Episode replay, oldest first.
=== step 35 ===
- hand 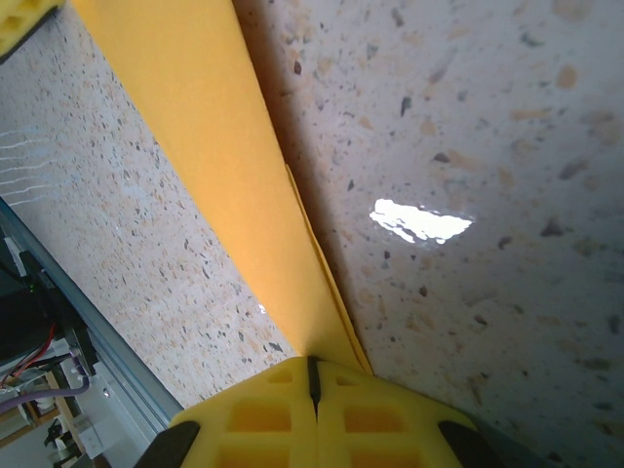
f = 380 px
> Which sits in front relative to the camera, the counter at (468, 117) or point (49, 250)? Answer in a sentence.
The counter at (468, 117) is closer to the camera.
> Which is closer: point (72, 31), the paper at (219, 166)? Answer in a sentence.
That would be the paper at (219, 166).
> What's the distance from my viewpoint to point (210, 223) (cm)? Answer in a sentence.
I'd estimate 10.5 cm.
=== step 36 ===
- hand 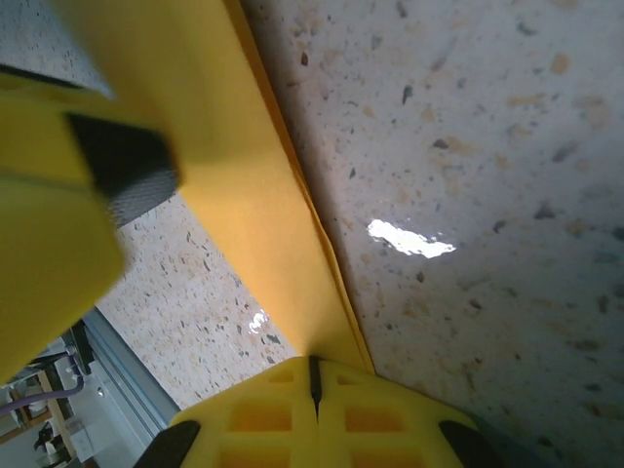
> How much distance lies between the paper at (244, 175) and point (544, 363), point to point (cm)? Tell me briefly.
6.6 cm or so.
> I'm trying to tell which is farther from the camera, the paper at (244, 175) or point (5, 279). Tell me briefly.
Probably the paper at (244, 175).
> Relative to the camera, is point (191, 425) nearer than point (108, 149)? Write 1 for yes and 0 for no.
1
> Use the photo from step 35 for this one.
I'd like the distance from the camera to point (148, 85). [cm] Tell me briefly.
Roughly 10.1 cm.
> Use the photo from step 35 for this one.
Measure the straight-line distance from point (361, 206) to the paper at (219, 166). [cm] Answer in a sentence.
The distance is about 4.1 cm.
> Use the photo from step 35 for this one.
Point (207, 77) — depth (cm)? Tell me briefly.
8.1 cm or so.
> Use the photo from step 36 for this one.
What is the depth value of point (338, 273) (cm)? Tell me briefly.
About 7.8 cm.
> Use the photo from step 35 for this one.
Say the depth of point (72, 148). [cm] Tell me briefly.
Roughly 17.9 cm.
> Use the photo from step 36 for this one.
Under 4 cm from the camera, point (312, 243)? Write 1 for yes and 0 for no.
0
